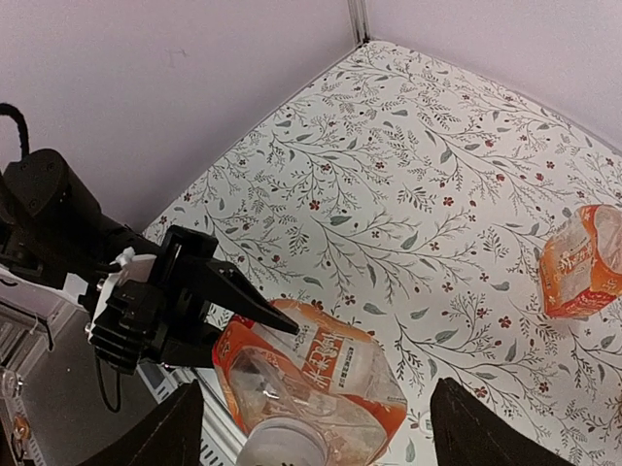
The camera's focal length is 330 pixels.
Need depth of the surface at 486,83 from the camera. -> The depth is 57.7 cm.
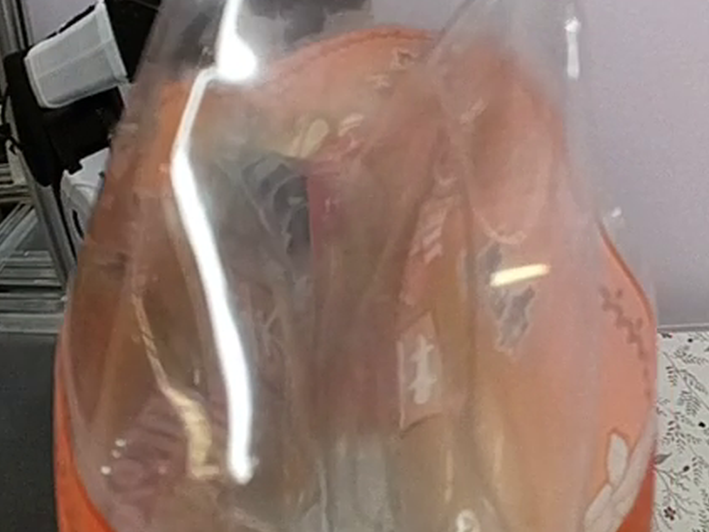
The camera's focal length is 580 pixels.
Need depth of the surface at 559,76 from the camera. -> The depth is 54.0 cm.
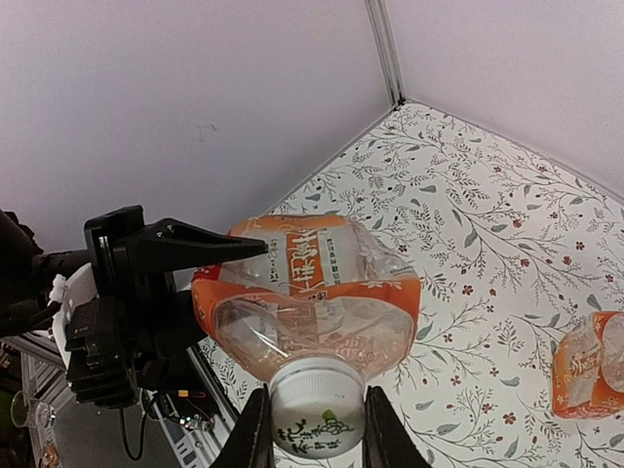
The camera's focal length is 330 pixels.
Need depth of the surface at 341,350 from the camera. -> The depth is 12.1 cm.
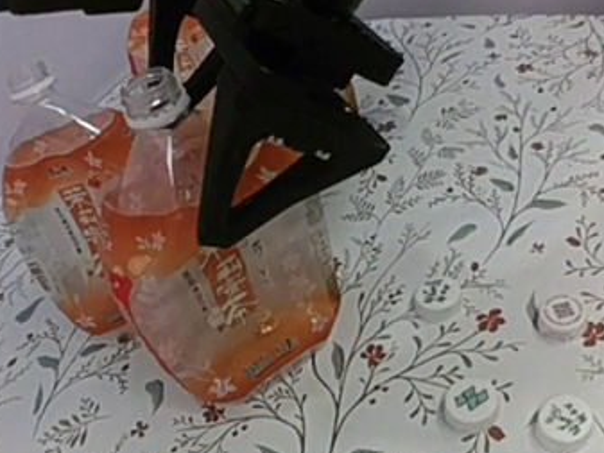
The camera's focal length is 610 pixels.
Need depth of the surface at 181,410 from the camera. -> The depth is 36.3 cm.
